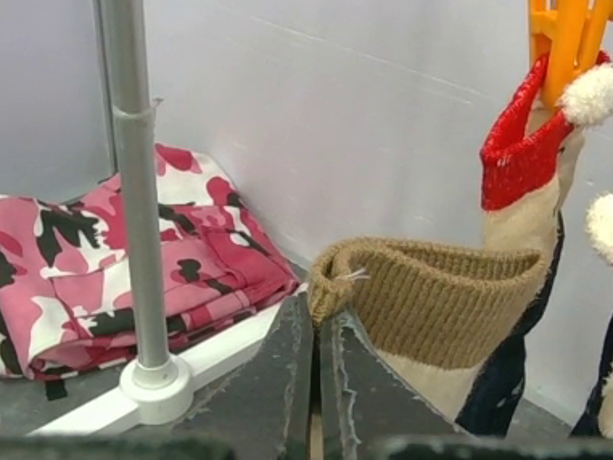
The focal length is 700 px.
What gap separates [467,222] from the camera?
617 millimetres

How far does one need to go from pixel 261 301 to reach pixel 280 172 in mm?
173

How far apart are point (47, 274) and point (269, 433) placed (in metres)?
0.629

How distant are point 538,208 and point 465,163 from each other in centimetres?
42.5

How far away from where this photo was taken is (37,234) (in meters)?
0.704

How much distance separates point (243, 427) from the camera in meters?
0.080

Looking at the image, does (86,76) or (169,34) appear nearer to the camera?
(169,34)

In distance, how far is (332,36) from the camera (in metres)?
0.651

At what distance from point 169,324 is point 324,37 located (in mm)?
302

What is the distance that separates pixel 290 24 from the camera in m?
0.684

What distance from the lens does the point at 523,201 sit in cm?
18.3

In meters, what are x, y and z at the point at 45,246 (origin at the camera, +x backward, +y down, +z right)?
(-0.695, 0.017, -0.257)

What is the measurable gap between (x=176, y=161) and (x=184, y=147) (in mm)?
57

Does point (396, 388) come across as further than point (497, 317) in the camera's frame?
No

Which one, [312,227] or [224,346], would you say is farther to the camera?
[312,227]

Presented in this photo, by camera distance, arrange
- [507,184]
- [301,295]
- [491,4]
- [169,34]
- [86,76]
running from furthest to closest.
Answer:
1. [86,76]
2. [169,34]
3. [491,4]
4. [507,184]
5. [301,295]

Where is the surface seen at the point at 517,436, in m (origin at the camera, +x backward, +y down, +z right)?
(-0.564, 0.170, 0.173)

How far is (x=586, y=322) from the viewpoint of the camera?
0.567 meters

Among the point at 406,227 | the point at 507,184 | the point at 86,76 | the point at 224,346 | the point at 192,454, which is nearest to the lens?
the point at 192,454

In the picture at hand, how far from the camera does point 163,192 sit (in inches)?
31.25

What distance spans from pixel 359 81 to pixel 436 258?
1.702 ft

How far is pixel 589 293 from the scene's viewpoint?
55.5 centimetres

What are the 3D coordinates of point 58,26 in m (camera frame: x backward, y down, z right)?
(-0.832, -0.242, -0.293)
